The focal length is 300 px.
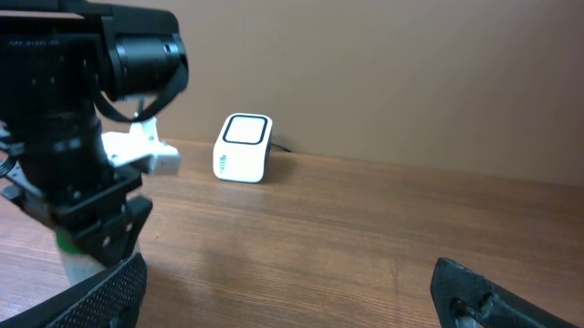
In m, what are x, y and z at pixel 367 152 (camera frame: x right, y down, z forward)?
(0.164, -0.022, 0.624)

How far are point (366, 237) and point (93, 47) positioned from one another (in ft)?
1.176

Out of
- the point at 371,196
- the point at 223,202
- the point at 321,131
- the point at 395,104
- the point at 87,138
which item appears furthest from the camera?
the point at 321,131

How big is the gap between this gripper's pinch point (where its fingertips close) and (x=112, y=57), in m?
0.193

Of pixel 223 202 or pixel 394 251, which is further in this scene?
pixel 223 202

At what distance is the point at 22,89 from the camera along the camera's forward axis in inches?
7.10

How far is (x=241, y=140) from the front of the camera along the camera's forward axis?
51.8cm

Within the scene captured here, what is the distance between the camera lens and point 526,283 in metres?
0.339

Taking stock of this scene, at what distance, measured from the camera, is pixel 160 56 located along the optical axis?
0.735 ft

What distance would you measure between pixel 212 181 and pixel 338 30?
354 mm

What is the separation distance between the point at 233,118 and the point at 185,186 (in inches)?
6.10

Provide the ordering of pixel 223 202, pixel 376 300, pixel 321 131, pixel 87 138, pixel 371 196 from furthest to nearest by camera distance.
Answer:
pixel 321 131, pixel 371 196, pixel 223 202, pixel 376 300, pixel 87 138

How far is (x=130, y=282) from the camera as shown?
86 millimetres

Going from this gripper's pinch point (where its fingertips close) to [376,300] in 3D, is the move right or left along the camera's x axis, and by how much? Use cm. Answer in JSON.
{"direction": "right", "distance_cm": 9.1}

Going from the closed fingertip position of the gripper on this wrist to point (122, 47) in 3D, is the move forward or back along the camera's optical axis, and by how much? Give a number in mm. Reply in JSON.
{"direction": "forward", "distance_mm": 110}

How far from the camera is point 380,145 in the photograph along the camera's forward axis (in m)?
0.612

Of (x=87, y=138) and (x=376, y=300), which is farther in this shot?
(x=376, y=300)

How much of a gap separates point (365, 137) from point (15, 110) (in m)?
0.538

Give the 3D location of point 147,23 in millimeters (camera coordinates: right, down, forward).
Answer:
(-106, -105, 220)

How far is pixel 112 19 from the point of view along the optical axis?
0.204m

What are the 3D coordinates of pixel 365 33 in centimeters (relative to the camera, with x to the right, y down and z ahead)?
(13.7, -23.3, 52.9)

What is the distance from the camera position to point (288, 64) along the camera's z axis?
1.889ft

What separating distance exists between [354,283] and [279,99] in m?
0.398

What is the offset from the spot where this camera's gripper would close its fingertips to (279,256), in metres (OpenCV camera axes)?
(-0.011, 0.079, 0.264)

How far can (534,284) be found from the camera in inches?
13.33

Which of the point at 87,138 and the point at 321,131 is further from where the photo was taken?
the point at 321,131

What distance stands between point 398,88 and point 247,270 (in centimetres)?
42.7
